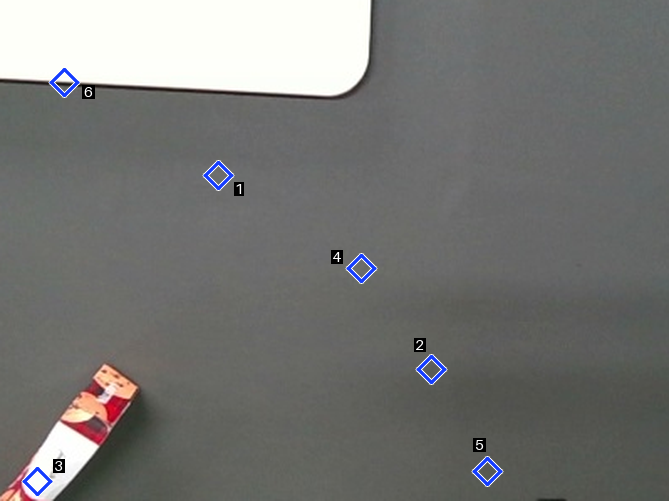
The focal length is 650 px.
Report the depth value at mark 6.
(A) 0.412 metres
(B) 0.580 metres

(B)

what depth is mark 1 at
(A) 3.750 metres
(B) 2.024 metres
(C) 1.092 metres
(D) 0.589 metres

(D)

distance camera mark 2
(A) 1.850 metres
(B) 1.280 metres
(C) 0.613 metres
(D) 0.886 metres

(C)

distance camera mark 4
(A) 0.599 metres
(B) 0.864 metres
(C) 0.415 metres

(A)

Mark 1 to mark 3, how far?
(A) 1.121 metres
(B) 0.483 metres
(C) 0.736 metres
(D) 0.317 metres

(D)

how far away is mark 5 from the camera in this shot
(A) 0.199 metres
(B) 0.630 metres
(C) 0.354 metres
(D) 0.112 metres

(B)

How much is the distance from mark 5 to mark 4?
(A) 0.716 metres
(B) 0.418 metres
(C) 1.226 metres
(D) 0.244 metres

(D)

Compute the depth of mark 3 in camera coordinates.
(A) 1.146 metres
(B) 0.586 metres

(B)

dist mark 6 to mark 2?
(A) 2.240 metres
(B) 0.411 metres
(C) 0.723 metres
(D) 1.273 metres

(B)

